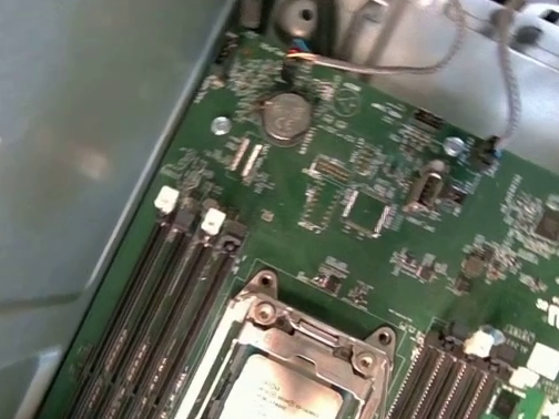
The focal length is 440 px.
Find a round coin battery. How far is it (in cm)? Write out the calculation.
Position in the image: (285, 116)
Opposite edges: (262, 117), (311, 117)
Apparent span = 311 - 262 = 49 px
Actual span ≈ 2.0 cm
Distance = focal length * actual span / apparent span = 440 * 2.0 / 49 = 18.0 cm
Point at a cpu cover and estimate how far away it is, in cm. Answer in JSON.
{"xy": [316, 330], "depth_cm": 18.1}
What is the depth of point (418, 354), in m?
0.185
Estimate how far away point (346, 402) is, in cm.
18.2
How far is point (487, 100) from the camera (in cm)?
20.4
